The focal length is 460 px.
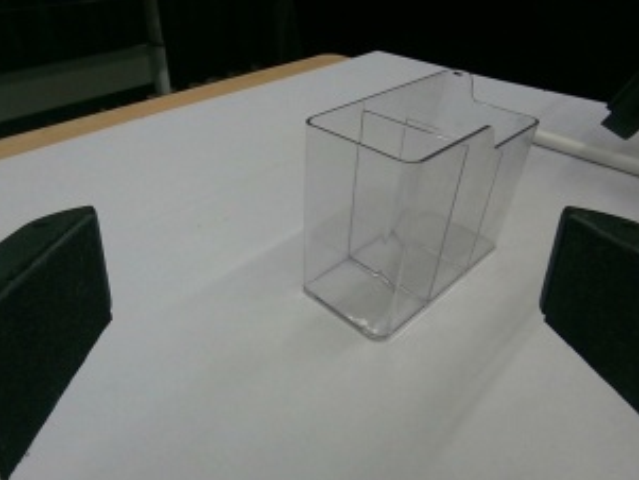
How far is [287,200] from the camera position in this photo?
1.163 feet

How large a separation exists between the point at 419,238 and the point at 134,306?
0.161 m

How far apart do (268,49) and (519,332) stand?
8.463 feet

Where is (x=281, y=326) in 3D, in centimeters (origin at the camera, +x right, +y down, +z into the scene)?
(-2.1, 4.6, 24.8)

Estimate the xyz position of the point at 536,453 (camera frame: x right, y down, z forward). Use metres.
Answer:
(0.089, 0.088, 0.194)

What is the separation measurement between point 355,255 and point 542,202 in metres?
0.208

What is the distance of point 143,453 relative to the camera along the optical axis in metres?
0.186

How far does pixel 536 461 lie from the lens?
0.191m

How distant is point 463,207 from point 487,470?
117 millimetres

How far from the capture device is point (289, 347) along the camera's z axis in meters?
0.236

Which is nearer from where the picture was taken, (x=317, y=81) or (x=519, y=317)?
(x=519, y=317)

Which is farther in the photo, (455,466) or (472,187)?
(472,187)

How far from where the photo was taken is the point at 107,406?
7.99 inches

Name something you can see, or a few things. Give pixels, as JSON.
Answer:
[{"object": "clear plastic organizer", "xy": [408, 209]}]

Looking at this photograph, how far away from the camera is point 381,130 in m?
0.237

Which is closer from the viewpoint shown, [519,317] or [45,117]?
[519,317]

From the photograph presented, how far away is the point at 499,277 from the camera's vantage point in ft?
0.942

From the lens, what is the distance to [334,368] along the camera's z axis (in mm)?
226
